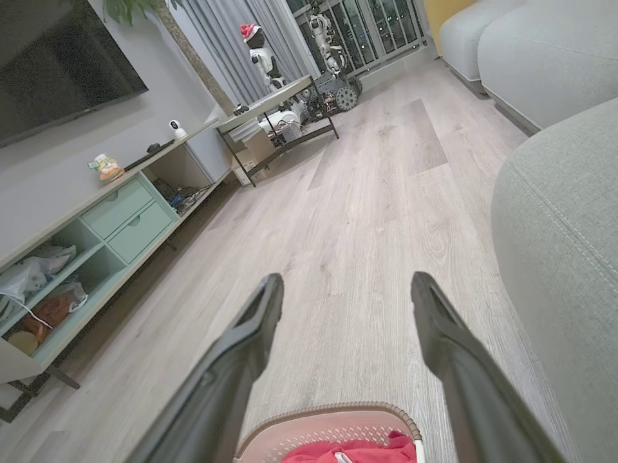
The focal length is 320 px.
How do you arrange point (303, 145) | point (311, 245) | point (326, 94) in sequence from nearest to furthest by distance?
point (311, 245) < point (303, 145) < point (326, 94)

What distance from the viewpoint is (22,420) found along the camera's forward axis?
1345 millimetres

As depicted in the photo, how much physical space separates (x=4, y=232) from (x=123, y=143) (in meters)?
0.907

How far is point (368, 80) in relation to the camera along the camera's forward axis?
3.566m

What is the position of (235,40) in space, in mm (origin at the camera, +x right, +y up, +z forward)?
(-757, 1981, 3415)

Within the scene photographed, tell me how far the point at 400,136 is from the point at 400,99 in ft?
2.890

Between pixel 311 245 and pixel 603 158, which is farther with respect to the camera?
pixel 311 245

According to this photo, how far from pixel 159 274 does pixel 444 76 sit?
243.2cm

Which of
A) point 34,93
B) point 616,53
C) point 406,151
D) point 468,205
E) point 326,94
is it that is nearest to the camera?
point 616,53

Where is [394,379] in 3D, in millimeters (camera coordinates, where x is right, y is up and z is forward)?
(172, -298, 632)

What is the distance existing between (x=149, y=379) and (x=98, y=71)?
204.7 centimetres

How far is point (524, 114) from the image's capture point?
0.966 m

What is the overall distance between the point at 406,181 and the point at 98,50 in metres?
2.283

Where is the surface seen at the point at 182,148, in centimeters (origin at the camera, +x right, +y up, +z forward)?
(-82.7, 54.9, 222.3)

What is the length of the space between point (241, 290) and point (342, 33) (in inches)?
135.03

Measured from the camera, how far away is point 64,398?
130.7cm

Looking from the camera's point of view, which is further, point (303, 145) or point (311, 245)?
point (303, 145)

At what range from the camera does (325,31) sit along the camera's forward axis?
3.070 m

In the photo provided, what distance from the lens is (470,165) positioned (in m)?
1.150

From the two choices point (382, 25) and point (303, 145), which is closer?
point (303, 145)

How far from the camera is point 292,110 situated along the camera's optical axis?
3.431 metres

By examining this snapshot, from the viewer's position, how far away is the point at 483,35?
1295 millimetres

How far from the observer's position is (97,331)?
1.688 metres
